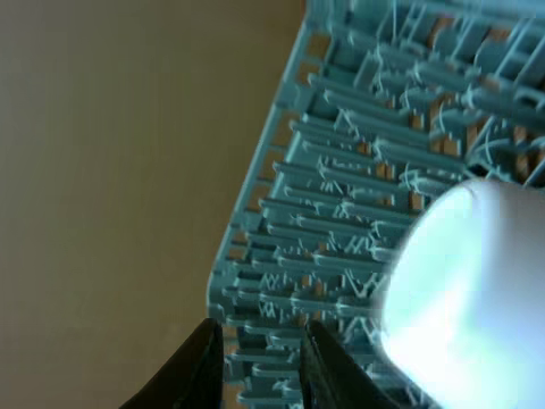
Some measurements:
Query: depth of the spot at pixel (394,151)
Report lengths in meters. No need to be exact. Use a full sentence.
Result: From where the picture was taken, the spot at pixel (394,151) is about 0.28 m away.
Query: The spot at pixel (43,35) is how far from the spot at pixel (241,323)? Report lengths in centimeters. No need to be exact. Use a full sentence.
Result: Measured in 3D, the distance from the spot at pixel (241,323) to the spot at pixel (43,35) is 42 cm.
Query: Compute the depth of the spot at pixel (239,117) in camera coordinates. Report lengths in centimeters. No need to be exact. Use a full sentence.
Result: The z-distance from the camera to the spot at pixel (239,117) is 51 cm.
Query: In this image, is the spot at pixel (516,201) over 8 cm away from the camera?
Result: yes
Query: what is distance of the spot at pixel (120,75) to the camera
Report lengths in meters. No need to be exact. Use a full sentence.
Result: The spot at pixel (120,75) sits 0.45 m from the camera.
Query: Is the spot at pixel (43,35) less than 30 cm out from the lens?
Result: no
